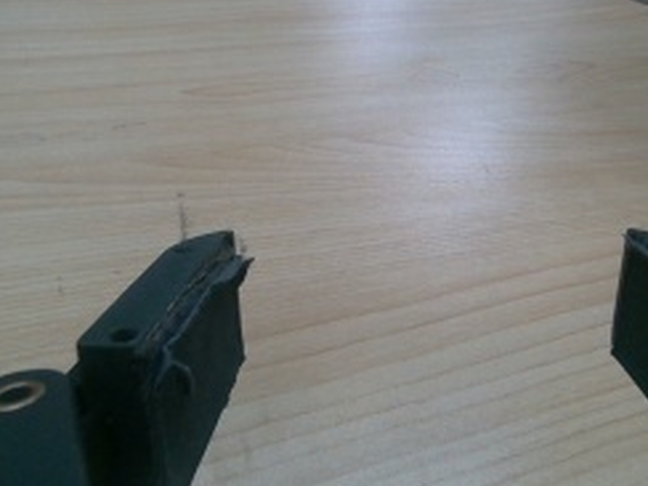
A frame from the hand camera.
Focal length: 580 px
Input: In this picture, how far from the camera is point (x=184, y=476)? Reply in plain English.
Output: Its depth is about 0.078 m.
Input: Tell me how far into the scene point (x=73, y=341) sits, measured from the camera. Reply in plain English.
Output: Its depth is about 0.190 m.
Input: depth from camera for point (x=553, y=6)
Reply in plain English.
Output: It's roughly 0.425 m from the lens.
